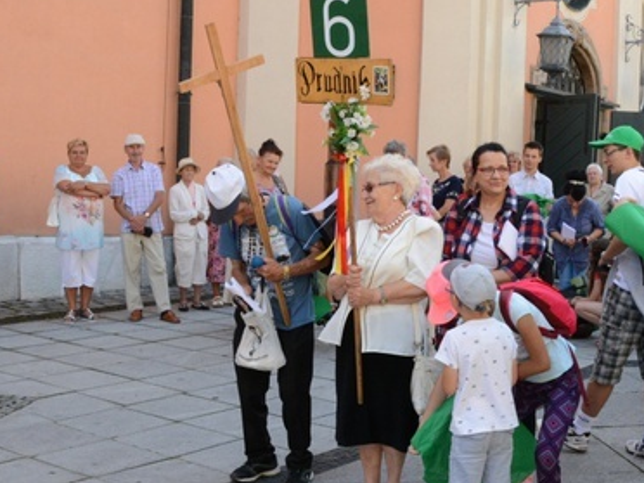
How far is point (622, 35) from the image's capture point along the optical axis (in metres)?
17.9

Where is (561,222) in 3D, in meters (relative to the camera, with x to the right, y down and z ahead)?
(2.40, -0.19, 10.50)

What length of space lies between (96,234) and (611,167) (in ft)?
20.8

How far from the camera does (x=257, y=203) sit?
5182mm

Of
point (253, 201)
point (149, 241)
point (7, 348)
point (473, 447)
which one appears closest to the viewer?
point (473, 447)

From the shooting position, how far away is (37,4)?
11.6 meters

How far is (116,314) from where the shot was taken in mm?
11368

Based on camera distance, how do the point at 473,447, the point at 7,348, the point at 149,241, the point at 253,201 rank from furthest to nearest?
1. the point at 149,241
2. the point at 7,348
3. the point at 253,201
4. the point at 473,447

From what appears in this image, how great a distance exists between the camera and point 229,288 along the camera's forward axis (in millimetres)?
5334

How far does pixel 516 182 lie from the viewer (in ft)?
37.4

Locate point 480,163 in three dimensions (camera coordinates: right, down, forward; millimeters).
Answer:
(790, -389, 5263)

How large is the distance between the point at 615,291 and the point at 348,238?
172 centimetres

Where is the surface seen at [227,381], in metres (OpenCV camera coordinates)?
(-0.71, 1.06, 8.08)

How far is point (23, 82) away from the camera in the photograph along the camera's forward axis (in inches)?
454

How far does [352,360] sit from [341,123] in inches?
44.6

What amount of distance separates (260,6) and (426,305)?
891 cm

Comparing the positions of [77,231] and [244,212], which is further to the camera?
[77,231]

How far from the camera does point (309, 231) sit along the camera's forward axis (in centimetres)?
537

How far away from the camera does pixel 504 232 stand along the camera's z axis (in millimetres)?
5160

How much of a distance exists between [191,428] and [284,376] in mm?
1486

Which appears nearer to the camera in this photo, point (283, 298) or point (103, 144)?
point (283, 298)

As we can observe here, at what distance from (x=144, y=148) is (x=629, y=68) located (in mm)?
9748

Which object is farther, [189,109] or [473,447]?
[189,109]
